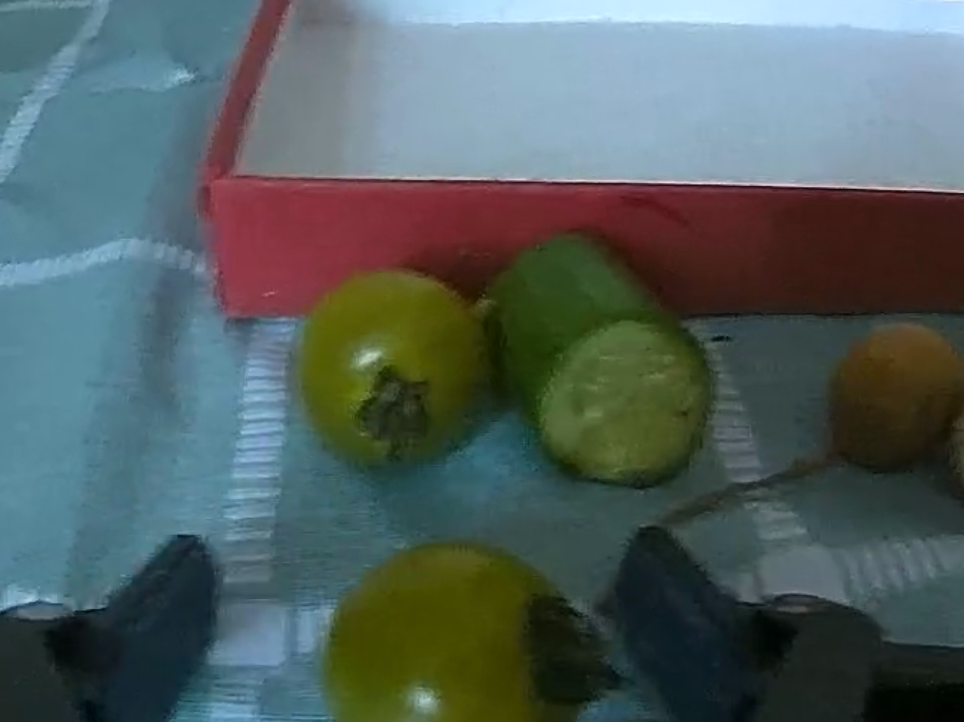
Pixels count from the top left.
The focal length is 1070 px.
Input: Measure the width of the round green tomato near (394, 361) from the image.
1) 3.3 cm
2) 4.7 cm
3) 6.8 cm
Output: 1
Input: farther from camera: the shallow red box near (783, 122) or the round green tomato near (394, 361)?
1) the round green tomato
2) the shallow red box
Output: 2
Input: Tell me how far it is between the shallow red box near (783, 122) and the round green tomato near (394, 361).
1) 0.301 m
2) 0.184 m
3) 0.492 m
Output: 2
